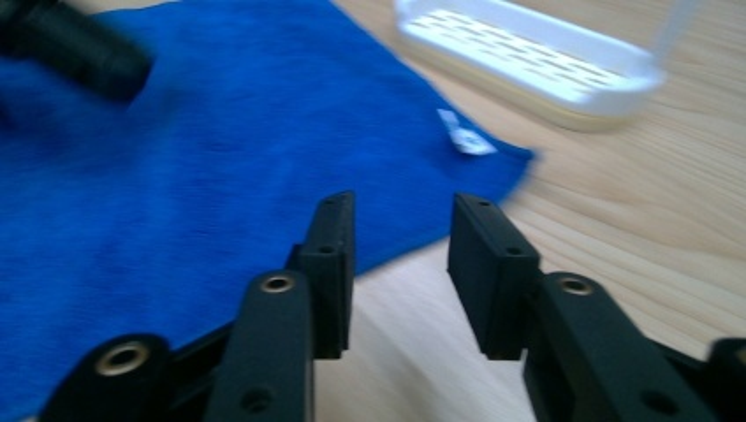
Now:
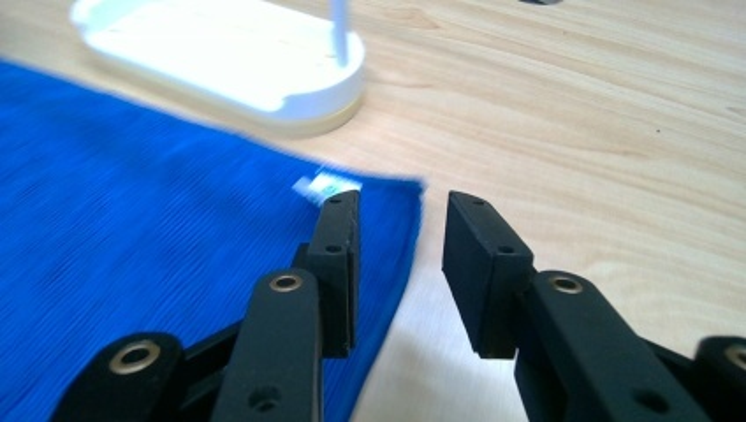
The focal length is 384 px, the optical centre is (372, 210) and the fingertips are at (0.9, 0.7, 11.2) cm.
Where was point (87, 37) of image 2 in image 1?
[400, 25]
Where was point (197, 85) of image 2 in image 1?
[503, 71]
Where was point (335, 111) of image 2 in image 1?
[623, 115]
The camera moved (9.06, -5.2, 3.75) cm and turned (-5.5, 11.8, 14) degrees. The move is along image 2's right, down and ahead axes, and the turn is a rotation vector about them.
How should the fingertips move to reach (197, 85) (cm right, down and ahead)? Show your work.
Same point in image 1: (503, 71)
Lens distortion: small
With the camera's turn undone = (503, 71) rotated by (5.5, -11.8, -14) degrees = (382, 16)
Shift in x = 382 - 197 = 185 px
Pixels from centre = 382 - 372 = 10 px
Depth = (focal length * move right - pixels from centre * move ahead) / shift = (384 * 9.06 - 10 * 3.75) / 185 = (3479.04 - 37.5) / 185 = 3441.54 / 185 = 18.6 cm
Right of the camera = (x - centre x) * depth / focal length = (197 - 372) * 18.6 / 384 = -8.5 cm
Down from the camera = (y - centre y) * depth / focal length = (85 - 210) * 18.6 / 384 = -6.1 cm
From the fingertips = (right, down, depth) - fingertips = (-8.5, -6.1, 18.6) - (0.9, 0.7, 11.2) = (-9.4, -6.8, 7.4) cm
Between the fingers? no
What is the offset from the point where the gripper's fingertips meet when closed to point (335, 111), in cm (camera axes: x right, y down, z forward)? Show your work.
Same point in image 1: (623, 115)
Lens distortion: small
With the camera's turn undone = (623, 115) rotated by (5.5, -11.8, -14) degrees = (498, 41)
Shift in x = 498 - 335 = 163 px
Pixels from centre = 498 - 372 = 126 px
Depth = (focal length * move right - pixels from centre * move ahead) / shift = (384 * 9.06 - 126 * 3.75) / 163 = (3479.04 - 472.5) / 163 = 3006.54 / 163 = 18.4 cm
Right of the camera = (x - centre x) * depth / focal length = (335 - 372) * 18.4 / 384 = -1.8 cm
Down from the camera = (y - centre y) * depth / focal length = (111 - 210) * 18.4 / 384 = -4.7 cm
From the fingertips = (right, down, depth) - fingertips = (-1.8, -4.7, 18.4) - (0.9, 0.7, 11.2) = (-2.7, -5.4, 7.2) cm
Between the fingers? no
